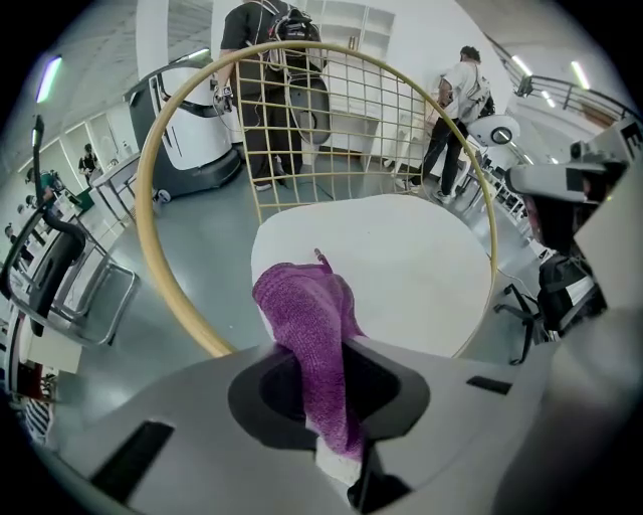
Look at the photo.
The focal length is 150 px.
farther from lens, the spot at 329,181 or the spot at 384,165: the spot at 384,165
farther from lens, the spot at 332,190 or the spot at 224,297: the spot at 332,190
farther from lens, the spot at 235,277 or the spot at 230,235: the spot at 230,235
